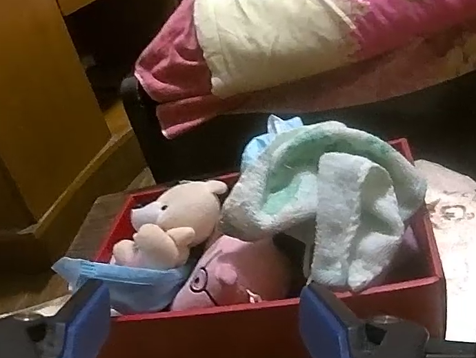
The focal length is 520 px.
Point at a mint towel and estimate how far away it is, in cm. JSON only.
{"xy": [327, 184], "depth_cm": 33.8}
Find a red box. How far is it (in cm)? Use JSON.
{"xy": [234, 337], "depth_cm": 34.7}
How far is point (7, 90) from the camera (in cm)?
91.5
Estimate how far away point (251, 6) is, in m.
0.582
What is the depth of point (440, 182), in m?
0.475
